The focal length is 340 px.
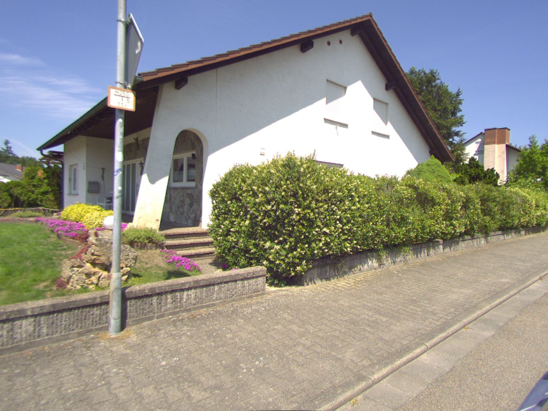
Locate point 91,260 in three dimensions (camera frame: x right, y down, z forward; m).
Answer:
(-2.55, 0.74, 4.86)

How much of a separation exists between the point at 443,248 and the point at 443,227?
0.78 metres

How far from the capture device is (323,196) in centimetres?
541

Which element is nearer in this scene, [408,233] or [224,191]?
[224,191]

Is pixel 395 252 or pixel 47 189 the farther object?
pixel 47 189

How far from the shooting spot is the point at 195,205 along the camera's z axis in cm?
963

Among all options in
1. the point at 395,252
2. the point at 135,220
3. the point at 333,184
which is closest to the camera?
the point at 333,184

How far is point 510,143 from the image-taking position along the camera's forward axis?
1383 inches

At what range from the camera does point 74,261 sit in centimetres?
488

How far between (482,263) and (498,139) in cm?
3470

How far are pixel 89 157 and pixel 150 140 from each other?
8138 mm

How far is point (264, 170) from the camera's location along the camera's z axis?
19.7 feet

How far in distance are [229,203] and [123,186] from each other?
3108 millimetres

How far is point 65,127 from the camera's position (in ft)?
39.3

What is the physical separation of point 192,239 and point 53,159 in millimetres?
13204

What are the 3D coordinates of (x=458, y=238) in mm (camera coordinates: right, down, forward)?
(5187, 889, 9403)

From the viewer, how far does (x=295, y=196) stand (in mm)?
5398

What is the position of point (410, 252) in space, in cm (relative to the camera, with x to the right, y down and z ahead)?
(310, 103, 760)

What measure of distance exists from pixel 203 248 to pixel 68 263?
3.50 m

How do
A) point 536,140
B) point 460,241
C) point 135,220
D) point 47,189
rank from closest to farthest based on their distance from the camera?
1. point 135,220
2. point 460,241
3. point 47,189
4. point 536,140

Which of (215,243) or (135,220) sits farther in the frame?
(135,220)

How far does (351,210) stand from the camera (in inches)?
231

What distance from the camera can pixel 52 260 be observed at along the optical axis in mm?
6058
